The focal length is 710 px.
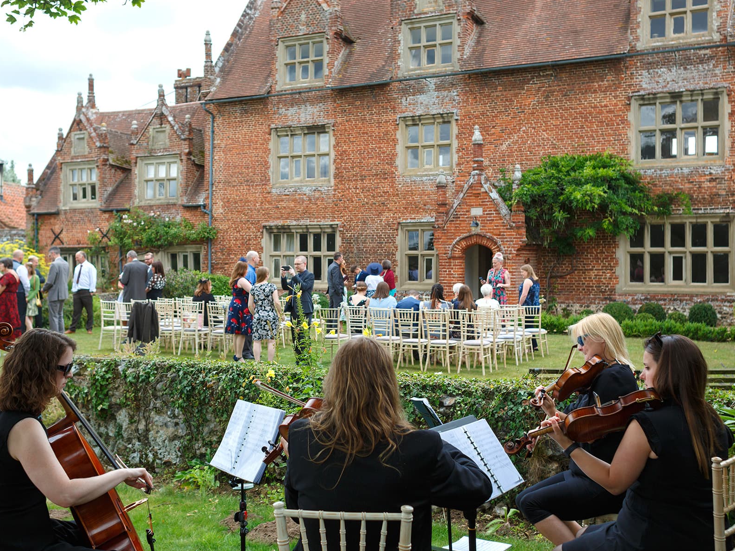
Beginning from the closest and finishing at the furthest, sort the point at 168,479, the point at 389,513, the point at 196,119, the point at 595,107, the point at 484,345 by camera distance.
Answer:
the point at 389,513 → the point at 168,479 → the point at 484,345 → the point at 595,107 → the point at 196,119

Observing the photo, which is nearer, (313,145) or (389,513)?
(389,513)

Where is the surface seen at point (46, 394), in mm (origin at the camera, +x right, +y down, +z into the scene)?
(-1477, 548, 3222)

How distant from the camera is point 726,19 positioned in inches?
614

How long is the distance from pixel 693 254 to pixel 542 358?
6.29 metres

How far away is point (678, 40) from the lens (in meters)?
16.0

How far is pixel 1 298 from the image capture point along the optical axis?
1182 centimetres

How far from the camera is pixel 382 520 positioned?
8.62 ft

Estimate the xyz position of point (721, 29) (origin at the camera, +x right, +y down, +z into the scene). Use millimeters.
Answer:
(7785, -5426, 15607)

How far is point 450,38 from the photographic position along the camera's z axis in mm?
18378

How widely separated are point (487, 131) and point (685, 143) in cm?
456

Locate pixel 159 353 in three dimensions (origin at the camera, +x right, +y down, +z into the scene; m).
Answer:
(-3.73, 1.40, 12.63)

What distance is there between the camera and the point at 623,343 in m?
4.50

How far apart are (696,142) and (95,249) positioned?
17976 millimetres

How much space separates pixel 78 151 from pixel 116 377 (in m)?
19.2

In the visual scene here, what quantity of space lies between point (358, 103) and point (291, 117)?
2.07 m

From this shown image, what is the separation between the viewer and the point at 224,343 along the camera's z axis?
1268cm

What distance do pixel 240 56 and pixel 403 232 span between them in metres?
8.04

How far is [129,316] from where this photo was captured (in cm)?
1317

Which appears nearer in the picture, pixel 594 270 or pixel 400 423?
pixel 400 423

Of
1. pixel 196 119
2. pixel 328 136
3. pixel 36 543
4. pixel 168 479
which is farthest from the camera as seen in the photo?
pixel 196 119

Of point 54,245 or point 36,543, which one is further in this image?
point 54,245

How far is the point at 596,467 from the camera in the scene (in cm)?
334
